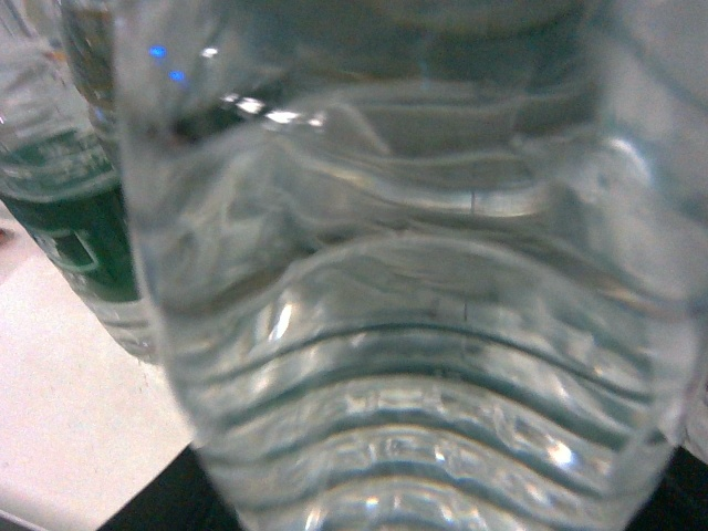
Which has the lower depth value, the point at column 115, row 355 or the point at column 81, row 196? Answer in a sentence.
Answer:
Of the point at column 115, row 355 and the point at column 81, row 196, the camera is closer to the point at column 81, row 196.
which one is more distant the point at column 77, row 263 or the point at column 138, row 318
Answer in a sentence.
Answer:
Of the point at column 77, row 263 and the point at column 138, row 318, the more distant from the viewpoint is the point at column 138, row 318.
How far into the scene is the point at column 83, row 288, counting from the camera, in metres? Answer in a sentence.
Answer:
From the lens, the point at column 83, row 288 is about 0.166 meters away.
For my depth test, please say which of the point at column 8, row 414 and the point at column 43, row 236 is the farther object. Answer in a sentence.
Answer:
When the point at column 8, row 414 and the point at column 43, row 236 are compared by camera distance, the farther is the point at column 8, row 414.
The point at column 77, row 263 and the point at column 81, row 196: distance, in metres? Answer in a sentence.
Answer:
The straight-line distance between the point at column 77, row 263 and the point at column 81, row 196 is 0.029 meters.
